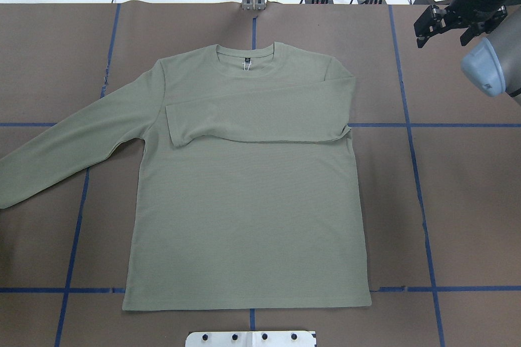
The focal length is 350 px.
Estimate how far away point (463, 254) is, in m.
0.790
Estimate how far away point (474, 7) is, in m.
0.577
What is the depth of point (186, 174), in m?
0.849
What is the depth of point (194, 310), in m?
0.738
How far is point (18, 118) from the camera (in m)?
0.896
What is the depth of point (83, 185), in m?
0.829
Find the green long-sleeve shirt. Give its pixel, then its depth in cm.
(244, 187), 83.4 cm
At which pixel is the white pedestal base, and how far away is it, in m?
(194, 339), 0.709 m
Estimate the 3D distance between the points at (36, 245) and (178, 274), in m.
0.332
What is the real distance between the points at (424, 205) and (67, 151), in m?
0.875
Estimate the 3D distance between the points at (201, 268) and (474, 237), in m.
0.621
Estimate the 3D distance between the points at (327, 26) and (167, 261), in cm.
77.7
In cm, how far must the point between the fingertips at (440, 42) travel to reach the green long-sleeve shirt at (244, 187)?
52.5
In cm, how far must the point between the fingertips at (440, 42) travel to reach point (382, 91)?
22.6
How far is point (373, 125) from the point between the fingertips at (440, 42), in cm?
24.5
